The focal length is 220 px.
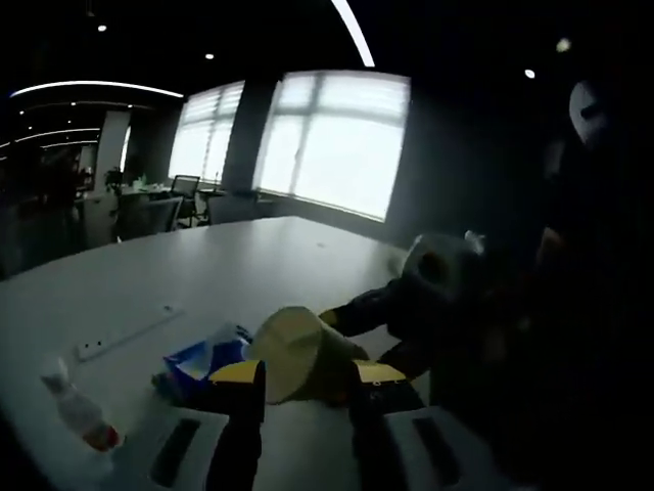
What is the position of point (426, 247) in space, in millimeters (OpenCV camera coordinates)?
(101, -10, 184)

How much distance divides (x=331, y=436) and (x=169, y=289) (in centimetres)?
50.5

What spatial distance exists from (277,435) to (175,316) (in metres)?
0.331

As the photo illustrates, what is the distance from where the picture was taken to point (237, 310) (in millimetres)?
471

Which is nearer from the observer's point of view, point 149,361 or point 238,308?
point 149,361

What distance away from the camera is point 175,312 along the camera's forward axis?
0.403 meters

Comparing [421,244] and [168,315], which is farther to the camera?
[168,315]

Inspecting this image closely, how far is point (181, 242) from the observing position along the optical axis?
0.751 metres

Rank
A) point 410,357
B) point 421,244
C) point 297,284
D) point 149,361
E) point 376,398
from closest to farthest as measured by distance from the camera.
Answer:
point 376,398 → point 410,357 → point 421,244 → point 149,361 → point 297,284

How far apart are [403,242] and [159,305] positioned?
2247 millimetres

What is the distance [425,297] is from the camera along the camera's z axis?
0.177m

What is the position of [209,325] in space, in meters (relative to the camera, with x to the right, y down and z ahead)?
(-0.228, 0.143, 0.401)

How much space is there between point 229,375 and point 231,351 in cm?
25.4

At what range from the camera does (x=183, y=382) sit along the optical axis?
0.755 ft

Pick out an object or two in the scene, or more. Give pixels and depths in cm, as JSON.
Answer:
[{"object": "blue packet", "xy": [205, 358], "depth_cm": 26.6}]

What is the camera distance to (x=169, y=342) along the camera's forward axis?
324 millimetres

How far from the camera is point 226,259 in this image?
704 mm

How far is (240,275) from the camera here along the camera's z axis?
2.036 feet
